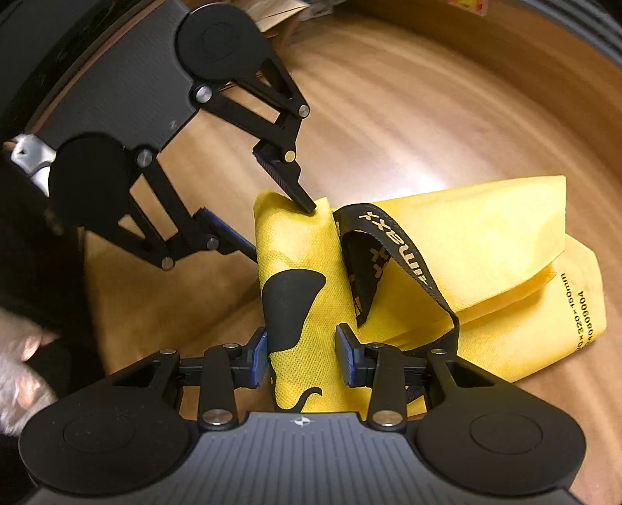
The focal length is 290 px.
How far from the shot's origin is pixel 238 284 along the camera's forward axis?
0.732 feet

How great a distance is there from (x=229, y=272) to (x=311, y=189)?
102 millimetres

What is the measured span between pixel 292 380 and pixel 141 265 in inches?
7.97

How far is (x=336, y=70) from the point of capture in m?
0.334

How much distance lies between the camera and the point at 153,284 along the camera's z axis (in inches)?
9.27

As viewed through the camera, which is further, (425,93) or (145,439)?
(425,93)

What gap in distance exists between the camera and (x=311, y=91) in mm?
318

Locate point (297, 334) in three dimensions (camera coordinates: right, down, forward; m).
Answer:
(-0.002, 0.030, 0.126)

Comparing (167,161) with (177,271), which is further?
(167,161)

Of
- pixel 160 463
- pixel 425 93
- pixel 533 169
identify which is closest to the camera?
pixel 160 463

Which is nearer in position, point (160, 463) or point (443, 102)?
point (160, 463)

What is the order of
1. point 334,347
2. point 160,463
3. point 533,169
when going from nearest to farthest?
point 160,463 → point 334,347 → point 533,169

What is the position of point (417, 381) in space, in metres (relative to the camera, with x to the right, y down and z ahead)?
(0.038, 0.038, 0.085)

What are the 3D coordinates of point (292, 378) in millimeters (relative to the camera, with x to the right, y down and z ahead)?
(-5, 49, 119)

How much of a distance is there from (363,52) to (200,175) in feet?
1.017

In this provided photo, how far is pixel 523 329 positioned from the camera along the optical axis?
0.159 metres

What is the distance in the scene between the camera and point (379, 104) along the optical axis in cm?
28.9

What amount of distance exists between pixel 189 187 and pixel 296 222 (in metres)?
0.180

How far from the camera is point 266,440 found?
0.165ft

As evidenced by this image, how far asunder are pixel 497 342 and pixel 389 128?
227 mm

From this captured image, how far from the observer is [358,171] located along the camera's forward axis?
0.253 metres

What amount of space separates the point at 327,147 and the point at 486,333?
8.62 inches

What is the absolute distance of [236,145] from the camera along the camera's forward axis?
0.974ft
